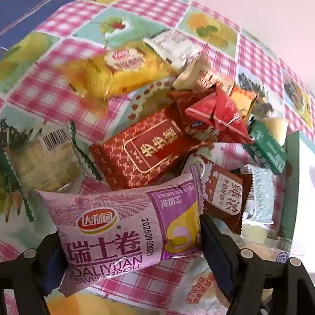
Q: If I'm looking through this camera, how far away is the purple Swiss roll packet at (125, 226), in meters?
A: Approx. 0.080 meters
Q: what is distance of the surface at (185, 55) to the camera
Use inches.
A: Approx. 8.4 inches
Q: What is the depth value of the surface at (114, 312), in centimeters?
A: Approx. 12.1 centimeters
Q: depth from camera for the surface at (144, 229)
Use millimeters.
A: Approx. 82 millimeters
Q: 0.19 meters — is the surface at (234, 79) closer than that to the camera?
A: No
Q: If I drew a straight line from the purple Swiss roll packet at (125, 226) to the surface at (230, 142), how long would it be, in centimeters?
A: Approx. 12.8 centimeters
